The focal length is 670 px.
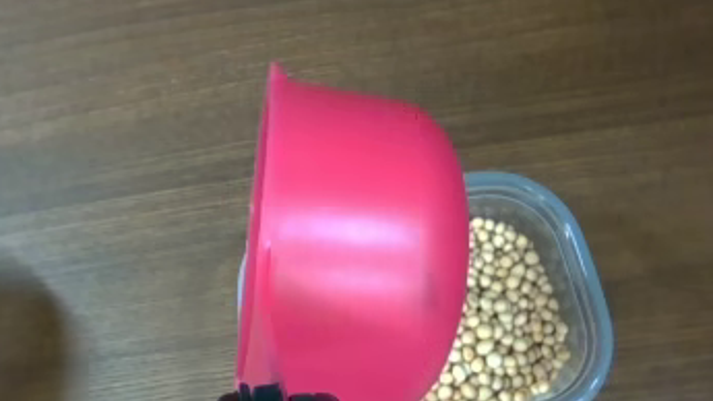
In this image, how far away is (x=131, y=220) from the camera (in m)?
0.407

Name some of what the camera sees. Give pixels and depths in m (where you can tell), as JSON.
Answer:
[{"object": "beans", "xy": [515, 325], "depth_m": 0.332}, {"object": "pink scoop", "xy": [348, 257], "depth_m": 0.137}, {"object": "clear tub", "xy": [594, 335]}]

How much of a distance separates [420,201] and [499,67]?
30.7 centimetres

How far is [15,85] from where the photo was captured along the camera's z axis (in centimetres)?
44.6

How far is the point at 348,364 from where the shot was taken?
0.459 ft

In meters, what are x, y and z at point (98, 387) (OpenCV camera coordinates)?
(-0.148, 0.107, 0.372)

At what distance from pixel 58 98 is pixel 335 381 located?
378mm

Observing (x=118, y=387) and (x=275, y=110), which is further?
(x=118, y=387)

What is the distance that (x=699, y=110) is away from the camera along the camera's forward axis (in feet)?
1.362

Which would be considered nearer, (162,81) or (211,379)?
(211,379)

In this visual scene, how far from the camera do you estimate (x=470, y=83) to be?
0.429 m

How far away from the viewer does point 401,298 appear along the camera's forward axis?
5.53 inches

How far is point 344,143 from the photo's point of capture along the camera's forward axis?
0.488 feet

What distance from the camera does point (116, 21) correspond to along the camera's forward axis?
1.514ft

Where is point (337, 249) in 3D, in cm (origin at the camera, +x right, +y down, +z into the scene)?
(-0.4, 1.0, 13.7)

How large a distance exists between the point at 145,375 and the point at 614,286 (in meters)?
0.264

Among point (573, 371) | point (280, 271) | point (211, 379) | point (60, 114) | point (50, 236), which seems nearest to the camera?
point (280, 271)

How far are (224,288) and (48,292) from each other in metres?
0.110
